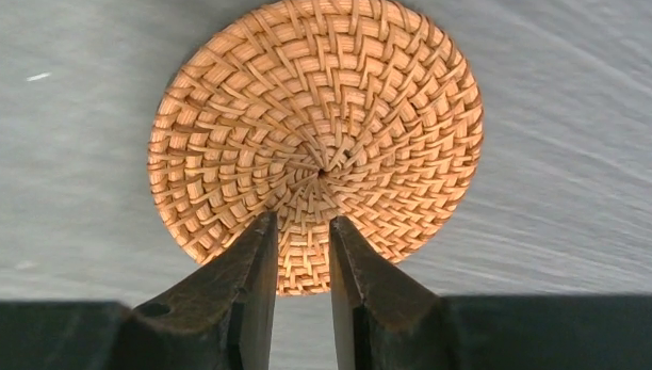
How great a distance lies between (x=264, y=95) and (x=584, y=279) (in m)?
0.186

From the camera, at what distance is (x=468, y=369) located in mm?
32

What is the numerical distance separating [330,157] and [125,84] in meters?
0.063

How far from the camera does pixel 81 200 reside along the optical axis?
0.134 metres

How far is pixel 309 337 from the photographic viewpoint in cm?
19.7

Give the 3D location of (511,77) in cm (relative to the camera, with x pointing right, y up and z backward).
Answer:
(6.0, 3.5, -15.0)

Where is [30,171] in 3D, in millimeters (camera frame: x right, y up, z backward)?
(-82, 4, -125)

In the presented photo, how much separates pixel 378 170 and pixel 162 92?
7.0 cm

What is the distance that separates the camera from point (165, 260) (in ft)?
0.507

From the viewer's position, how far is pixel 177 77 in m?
0.119

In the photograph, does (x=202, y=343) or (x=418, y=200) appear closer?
(x=202, y=343)

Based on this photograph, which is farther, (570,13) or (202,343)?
(570,13)

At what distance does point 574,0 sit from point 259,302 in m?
0.129

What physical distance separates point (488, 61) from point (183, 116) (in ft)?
0.309

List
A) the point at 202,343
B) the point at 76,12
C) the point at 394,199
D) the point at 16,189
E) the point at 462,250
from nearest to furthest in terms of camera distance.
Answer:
the point at 202,343 → the point at 76,12 → the point at 16,189 → the point at 394,199 → the point at 462,250

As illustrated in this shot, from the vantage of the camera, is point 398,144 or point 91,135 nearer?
point 91,135

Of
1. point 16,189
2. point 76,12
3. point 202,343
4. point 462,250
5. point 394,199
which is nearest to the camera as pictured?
point 202,343

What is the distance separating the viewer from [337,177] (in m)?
0.148

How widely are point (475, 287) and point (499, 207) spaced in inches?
1.74

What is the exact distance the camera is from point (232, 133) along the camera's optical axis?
0.437 feet

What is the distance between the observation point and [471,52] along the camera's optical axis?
0.462 ft

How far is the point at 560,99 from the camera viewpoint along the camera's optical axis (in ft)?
0.527

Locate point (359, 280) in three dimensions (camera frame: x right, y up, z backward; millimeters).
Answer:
(6, -18, -89)
